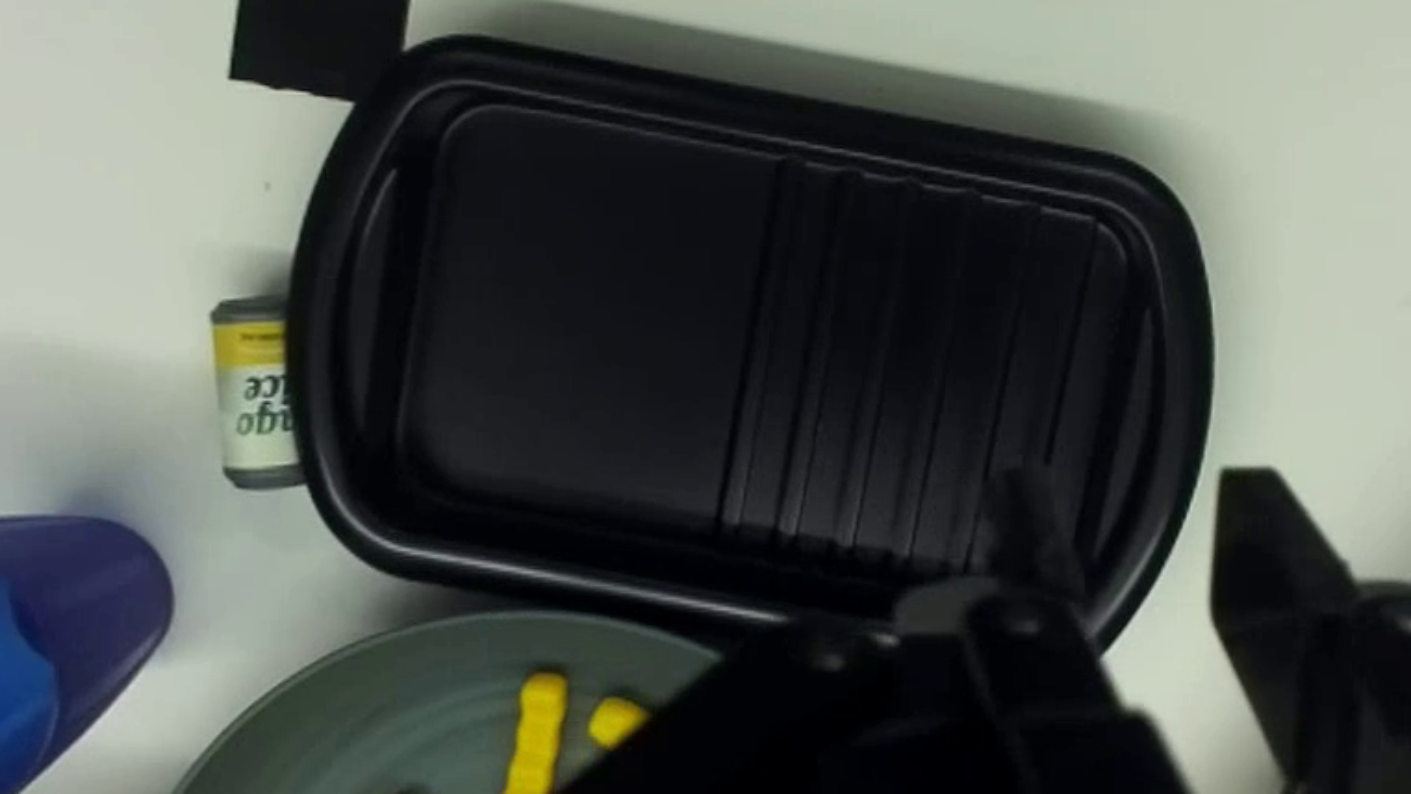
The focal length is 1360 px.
Toward the black tray @ column 707, row 312, how far does the grey plate @ column 386, row 726 need to go in each camera direction: left/right, up/down, forward/back? (in centimetres) Positive means right and down and forward.
(10.0, -12.7, -0.8)

Is the black tray @ column 707, row 312 too wide to fit in the gripper, which opens to 29 centimeters? (Y/N)
N.

